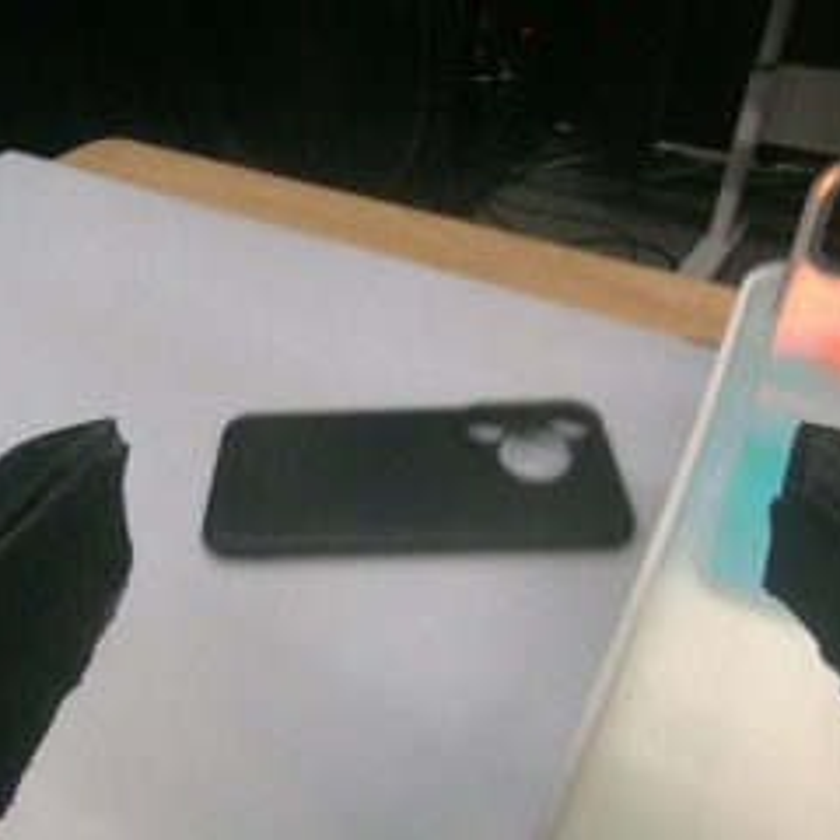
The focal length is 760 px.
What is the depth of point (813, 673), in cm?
24.0
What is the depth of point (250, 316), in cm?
41.1
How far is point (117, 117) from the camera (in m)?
1.45
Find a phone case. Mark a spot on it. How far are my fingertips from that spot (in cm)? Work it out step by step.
Where the fingertips would meet: at (429, 475), depth ≈ 11.2 cm
Phone case: at (481, 477), depth ≈ 30.0 cm
Forward = object depth - fingertip depth = 30.0 - 11.2 = 18.8 cm
Right of the fingertips ≈ 3.6 cm
Down from the fingertips ≈ 1.5 cm
Total distance = sqrt(forward^2 + right^2 + down^2) = sqrt(18.8^2 + 3.6^2 + 1.5^2) = 19.2 cm
